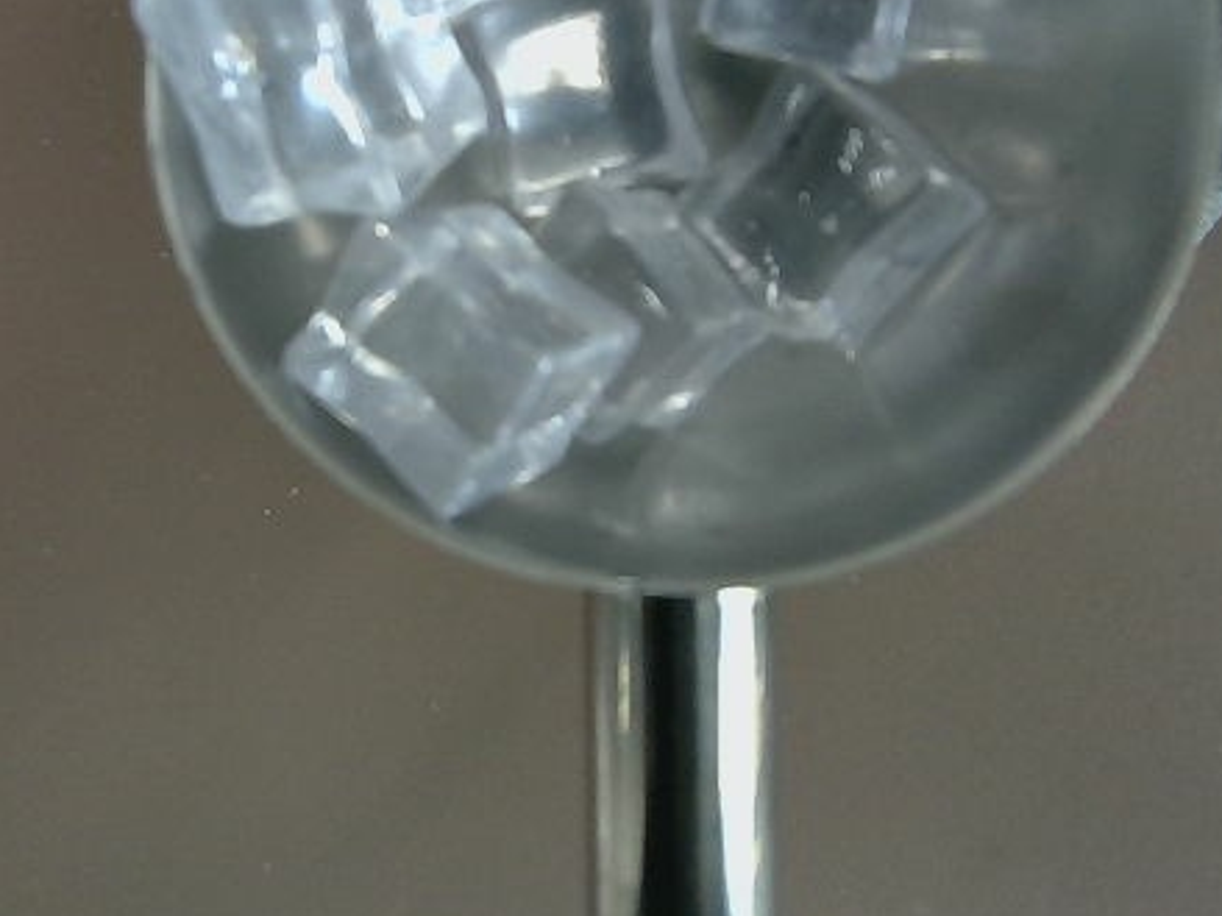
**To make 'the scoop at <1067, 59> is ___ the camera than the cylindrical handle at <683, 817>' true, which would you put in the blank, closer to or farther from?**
farther from

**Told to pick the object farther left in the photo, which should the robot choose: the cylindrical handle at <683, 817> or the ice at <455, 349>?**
the ice

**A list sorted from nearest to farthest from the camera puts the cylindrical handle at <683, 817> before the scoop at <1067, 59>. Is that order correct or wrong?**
correct

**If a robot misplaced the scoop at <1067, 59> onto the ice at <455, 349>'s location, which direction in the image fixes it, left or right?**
right

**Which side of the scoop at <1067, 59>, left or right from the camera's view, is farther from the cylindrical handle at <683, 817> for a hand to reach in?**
right

